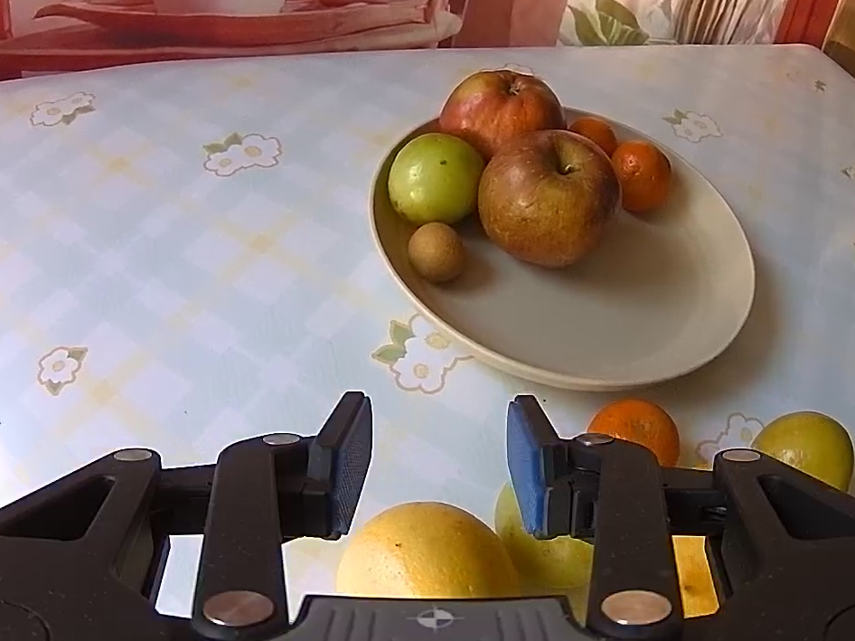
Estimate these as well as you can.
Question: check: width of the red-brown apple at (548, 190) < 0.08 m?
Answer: Yes

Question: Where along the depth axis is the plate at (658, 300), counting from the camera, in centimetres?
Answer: 32.7 cm

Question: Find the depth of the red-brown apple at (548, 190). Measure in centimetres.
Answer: 28.8 cm

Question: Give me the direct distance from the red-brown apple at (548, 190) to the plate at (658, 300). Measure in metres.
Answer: 0.090 m

